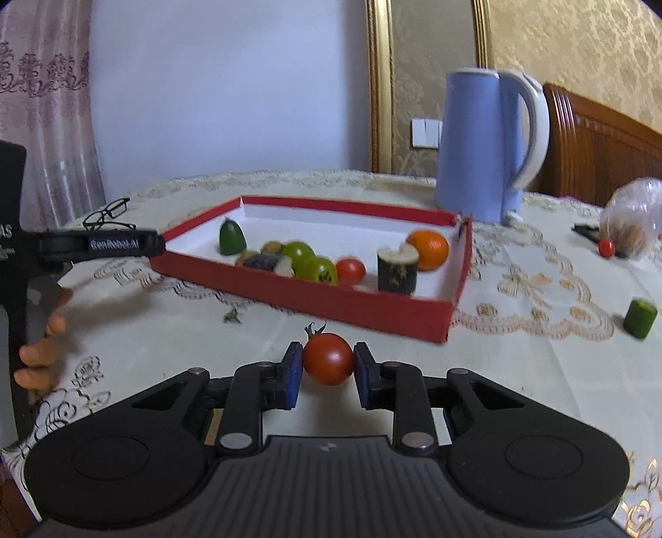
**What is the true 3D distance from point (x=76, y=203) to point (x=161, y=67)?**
70.4 centimetres

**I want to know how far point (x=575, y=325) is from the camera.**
19.7 centimetres

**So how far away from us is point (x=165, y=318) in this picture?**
23.7 centimetres

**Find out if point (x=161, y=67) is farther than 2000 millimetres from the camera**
nope

